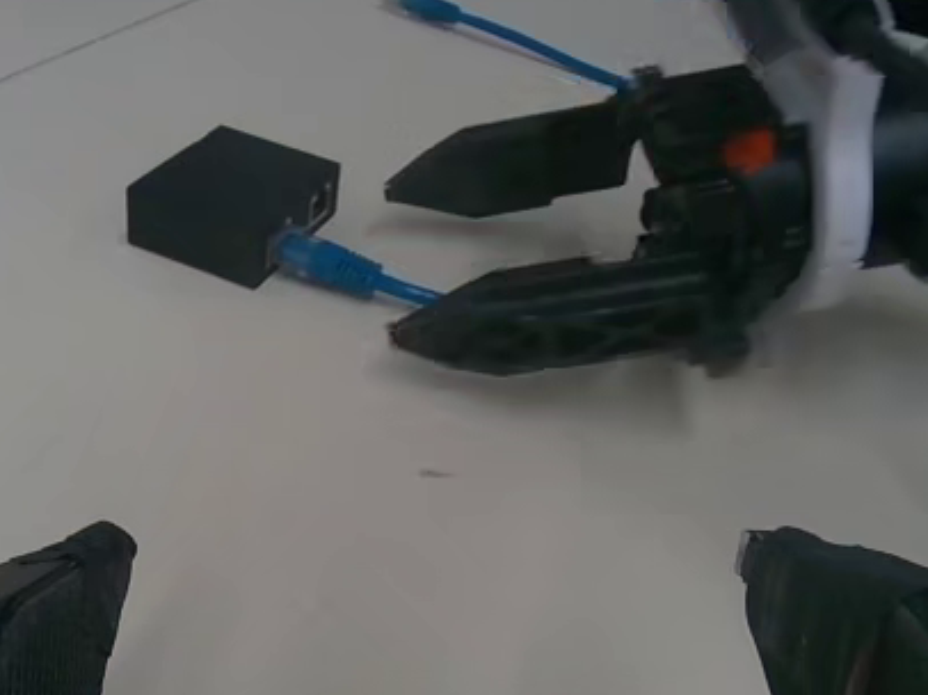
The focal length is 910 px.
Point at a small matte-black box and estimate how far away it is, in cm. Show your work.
Position in the image: (216, 204)
Edges: (146, 176), (309, 230)
Span in the image = sqrt((309 - 146)^2 + (230 - 176)^2) = 172 px
True span: about 5.0 cm
Depth = focal length * true span / span in the image = 910 * 5.0 / 172 = 26.5 cm
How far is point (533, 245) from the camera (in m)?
0.29
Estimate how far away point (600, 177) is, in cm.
27.3
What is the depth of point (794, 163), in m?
0.20
